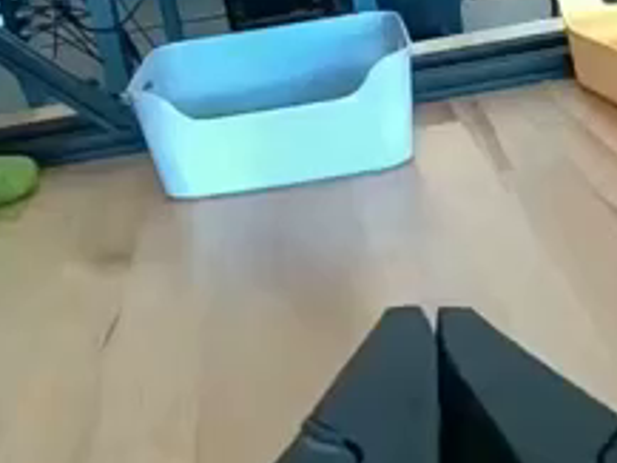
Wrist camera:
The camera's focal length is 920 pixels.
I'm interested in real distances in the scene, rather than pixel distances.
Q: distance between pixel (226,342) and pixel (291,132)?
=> 7.3 inches
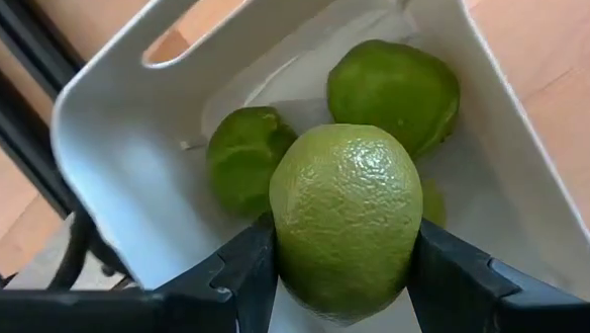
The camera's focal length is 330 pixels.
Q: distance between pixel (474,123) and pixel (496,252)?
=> 2.7 inches
